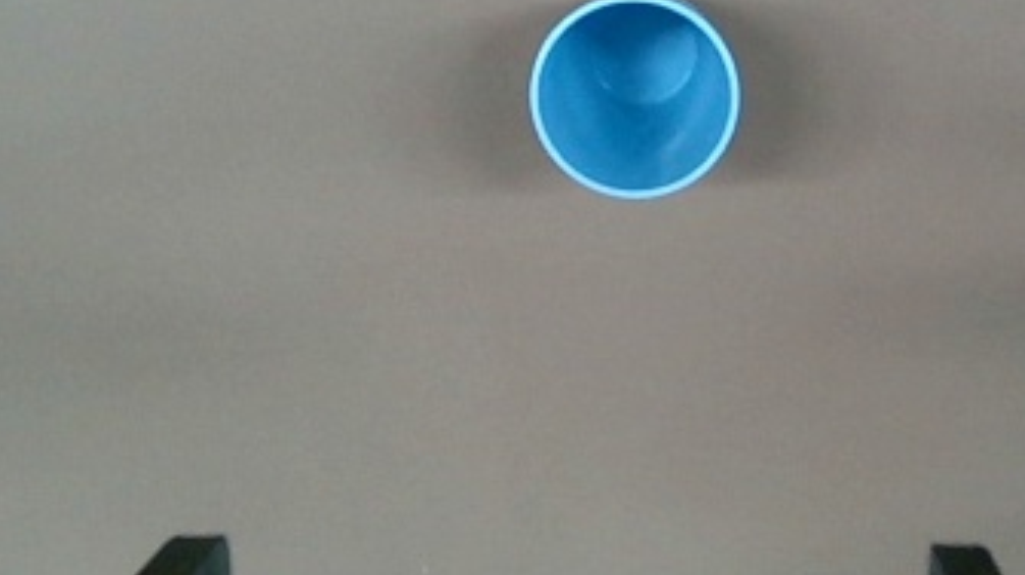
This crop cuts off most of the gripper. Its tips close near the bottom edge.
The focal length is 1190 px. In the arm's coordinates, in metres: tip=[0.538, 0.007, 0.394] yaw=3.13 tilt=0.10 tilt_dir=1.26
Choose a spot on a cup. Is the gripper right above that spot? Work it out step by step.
Cup: pixel (637, 84)
Going straight down, the gripper lands at: (660, 95)
Gap right in the picture ≈ -0.010 m
Gap up in the picture ≈ 0.005 m
Picture right, in the arm's axes = (cos(yaw), sin(yaw)) = (cos(3.13), sin(3.13)) = (-1.000, 0.012)
Picture up, in the arm's axes = (-sin(yaw), cos(yaw)) = (-0.012, -1.000)
Move = gap right × picture right + gap up × picture up = -0.010 × (-1.000, 0.012) + 0.005 × (-0.012, -1.000) = (0.010, -0.005) m
Goal = tip + move = (0.538, 0.007) + (0.010, -0.005) = (0.548, 0.002) m
Length of the move = √(0.010² + (-0.005)²) = 0.011 m
Lined up (within 0.02 m)? 0.011 < 0.02, so yes
